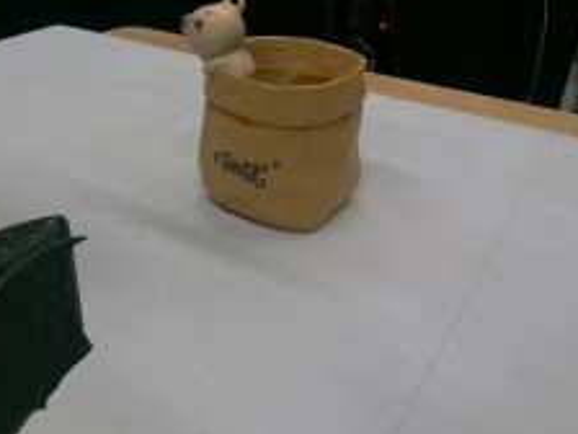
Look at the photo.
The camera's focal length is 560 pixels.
### I need to know which of the spot at pixel (171,220) and the spot at pixel (55,275) is farther from the camera.
A: the spot at pixel (171,220)
B: the spot at pixel (55,275)
A

### Give me the range from the camera to the spot at pixel (96,140).
A: 37.0 centimeters
B: 23.0 centimeters
A

### Distance, the spot at pixel (246,412) to the spot at pixel (171,220)?
A: 12.8 centimeters
B: 7.9 centimeters
C: 20.6 centimeters
D: 33.3 centimeters
A

### distance from camera to the spot at pixel (197,430)?
A: 18.6 centimeters
B: 26.5 centimeters
C: 37.8 centimeters
A

